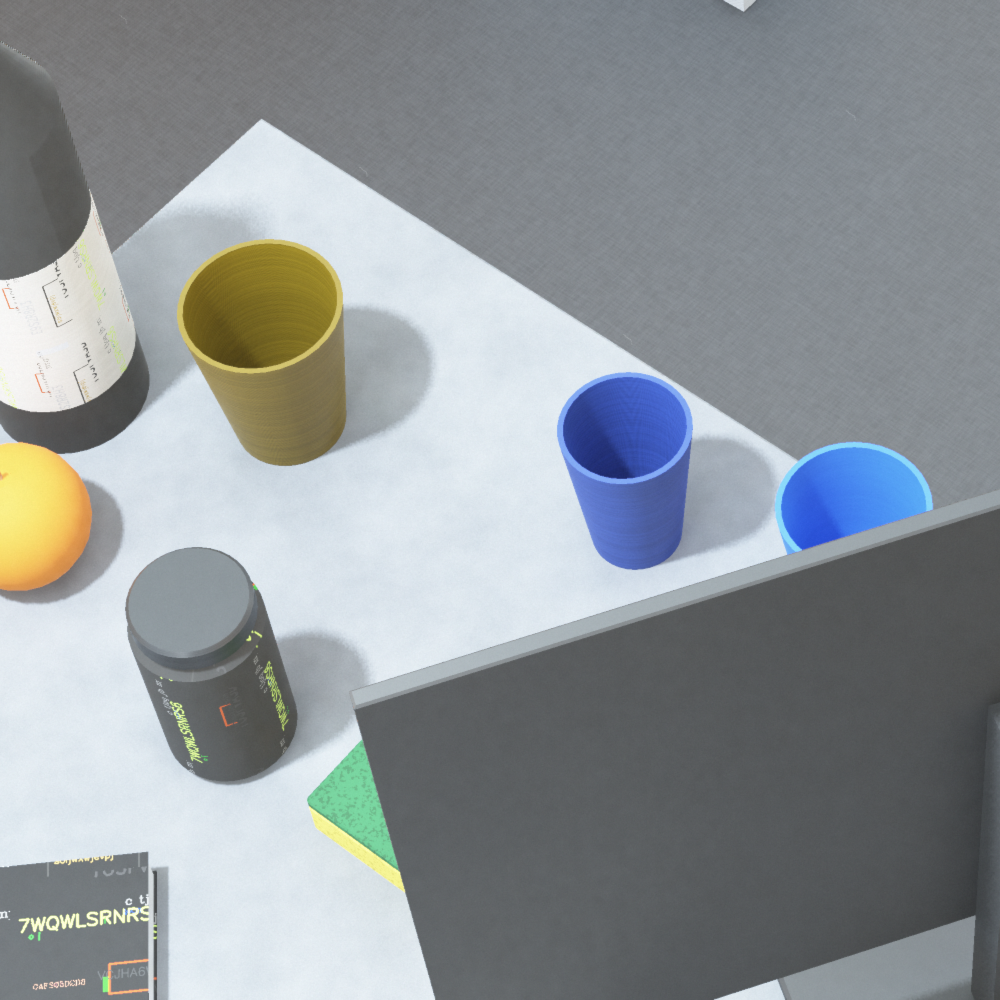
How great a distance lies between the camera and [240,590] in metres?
1.483

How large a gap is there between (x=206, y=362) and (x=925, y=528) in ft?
1.867

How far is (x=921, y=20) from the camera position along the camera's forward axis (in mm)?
3049

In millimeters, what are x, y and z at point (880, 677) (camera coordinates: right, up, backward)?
(146, -68, -1191)

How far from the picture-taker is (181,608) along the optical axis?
1.481 meters

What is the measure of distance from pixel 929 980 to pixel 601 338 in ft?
1.386

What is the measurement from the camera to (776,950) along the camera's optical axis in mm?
1361

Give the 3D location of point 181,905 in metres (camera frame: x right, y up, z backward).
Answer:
(-0.158, -0.201, -1.534)

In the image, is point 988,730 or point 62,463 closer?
point 988,730

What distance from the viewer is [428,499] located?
1654 millimetres

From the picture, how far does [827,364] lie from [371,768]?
174.7 centimetres

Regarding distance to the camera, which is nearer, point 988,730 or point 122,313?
point 988,730

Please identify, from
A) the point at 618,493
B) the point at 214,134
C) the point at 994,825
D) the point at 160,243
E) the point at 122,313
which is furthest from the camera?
the point at 214,134

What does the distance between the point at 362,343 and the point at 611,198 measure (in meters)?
1.277

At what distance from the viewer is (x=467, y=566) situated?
1.628 metres

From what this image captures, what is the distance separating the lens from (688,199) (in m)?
2.954

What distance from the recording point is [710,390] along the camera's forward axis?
2828 mm

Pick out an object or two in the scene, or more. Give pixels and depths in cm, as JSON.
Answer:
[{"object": "cup", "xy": [264, 328], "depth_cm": 167.5}]
